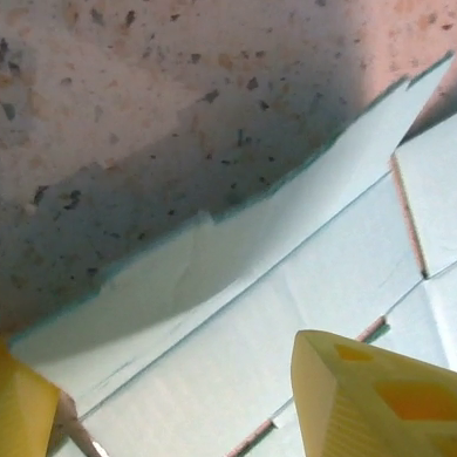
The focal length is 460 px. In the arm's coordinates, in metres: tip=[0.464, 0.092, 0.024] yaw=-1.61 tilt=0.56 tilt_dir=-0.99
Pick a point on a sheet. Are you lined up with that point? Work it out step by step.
Sheet: at (287, 268)
Where the gripper would land: (164, 339)
Error right in the picture: about 0.035 m
Error up in the picture: about 0.009 m
Picture right, in the arm's axes = (cos(yaw), sin(yaw)) = (cos(-1.61), sin(-1.61)) = (-0.039, -0.999)
Picture up, in the arm's axes = (-sin(yaw), cos(yaw)) = (0.999, -0.039)
Move = error right * picture right + error up * picture up = 0.035 * (-0.039, -0.999) + 0.009 * (0.999, -0.039) = (0.008, -0.035) m
Target = tip + move = (0.464, 0.092) + (0.008, -0.035) = (0.472, 0.057) m
Distance to move = sqrt(0.008^2 + (-0.035)^2) = 0.036 m
Lined up (within 0.02 m)? 0.036 >= 0.02, so no
